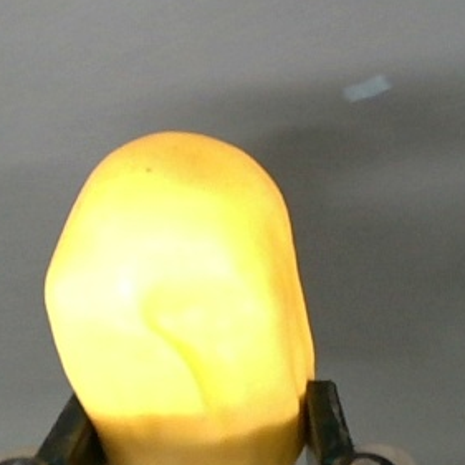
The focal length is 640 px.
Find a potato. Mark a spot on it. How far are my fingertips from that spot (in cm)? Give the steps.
Where the fingertips would meet: pixel (208, 443), depth ≈ 16.4 cm
Potato: pixel (174, 302), depth ≈ 12.3 cm
Forward = object depth - fingertip depth = 12.3 - 16.4 = -4.1 cm
Right of the fingertips ≈ -0.4 cm
Down from the fingertips ≈ -4.3 cm
Straight-line distance = sqrt(forward^2 + right^2 + down^2) = sqrt((-4.1)^2 + (-0.4)^2 + (-4.3)^2) = 6.0 cm
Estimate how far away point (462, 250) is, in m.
0.25
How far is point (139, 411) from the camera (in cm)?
13.2
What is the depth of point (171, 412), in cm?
13.0
